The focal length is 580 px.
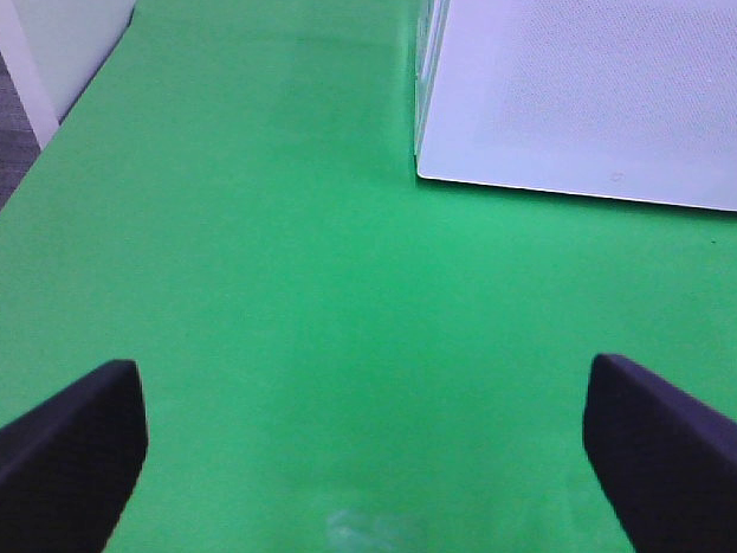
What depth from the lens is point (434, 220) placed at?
0.527m

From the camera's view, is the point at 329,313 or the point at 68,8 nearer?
the point at 329,313

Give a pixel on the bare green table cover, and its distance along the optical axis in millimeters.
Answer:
(289, 251), 494 millimeters

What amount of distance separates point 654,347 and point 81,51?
64.0 cm

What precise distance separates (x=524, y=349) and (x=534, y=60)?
0.717 feet

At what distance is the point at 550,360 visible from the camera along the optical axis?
0.440 m

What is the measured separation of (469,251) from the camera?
0.506 m

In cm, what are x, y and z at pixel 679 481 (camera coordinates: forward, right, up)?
(9.3, 4.8, -3.2)

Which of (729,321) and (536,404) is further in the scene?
(729,321)

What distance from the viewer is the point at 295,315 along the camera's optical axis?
0.451 meters

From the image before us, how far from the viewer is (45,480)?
0.286 feet

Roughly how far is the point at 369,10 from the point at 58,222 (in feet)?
1.627

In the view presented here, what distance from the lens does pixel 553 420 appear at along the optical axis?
0.410 meters

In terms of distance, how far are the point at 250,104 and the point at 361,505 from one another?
433mm

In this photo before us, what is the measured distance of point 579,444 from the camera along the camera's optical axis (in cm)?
39.9

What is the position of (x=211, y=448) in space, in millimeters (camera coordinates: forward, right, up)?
(381, -101, -109)

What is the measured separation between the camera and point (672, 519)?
95mm
